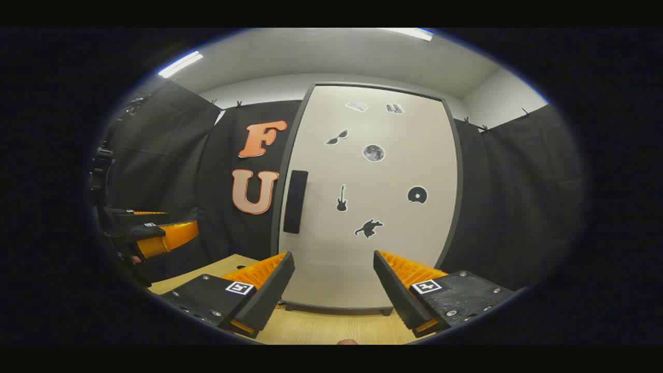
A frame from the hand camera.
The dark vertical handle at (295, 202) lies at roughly 31.1 cm from the camera.
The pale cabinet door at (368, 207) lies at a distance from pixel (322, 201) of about 9.0 cm.
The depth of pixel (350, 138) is 33.8 cm.
